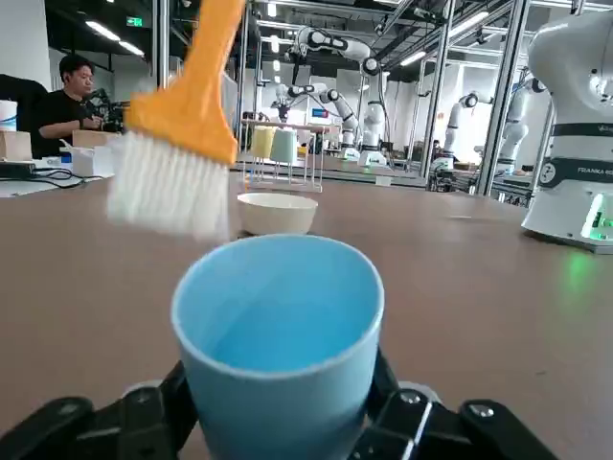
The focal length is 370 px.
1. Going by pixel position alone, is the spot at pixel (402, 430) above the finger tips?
No.
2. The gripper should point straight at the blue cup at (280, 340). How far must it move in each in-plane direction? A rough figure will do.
Left: 0 cm, up: 1 cm.
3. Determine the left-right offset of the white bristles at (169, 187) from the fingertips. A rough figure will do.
Left: 6 cm.
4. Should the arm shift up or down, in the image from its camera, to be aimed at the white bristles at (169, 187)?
Up.
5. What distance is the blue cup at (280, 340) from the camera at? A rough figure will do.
15 cm.
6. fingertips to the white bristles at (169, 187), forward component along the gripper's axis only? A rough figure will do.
3 cm.
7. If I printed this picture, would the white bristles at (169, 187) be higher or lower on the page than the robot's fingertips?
Higher.
